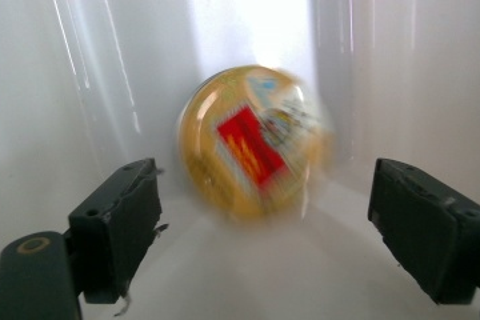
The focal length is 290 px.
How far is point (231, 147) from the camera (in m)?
0.157
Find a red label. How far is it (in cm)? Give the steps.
Pixel: (252, 143)
Opposite edges: (236, 160), (263, 140)
Size in the image = sqrt((263 - 236)**2 + (160 - 140)**2) = 34 px
Real size ~ 1.8 cm
Depth = focal length * real size / size in the image = 290 * 1.8 / 34 = 15.4 cm
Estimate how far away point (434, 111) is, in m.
0.178
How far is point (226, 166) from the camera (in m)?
0.159
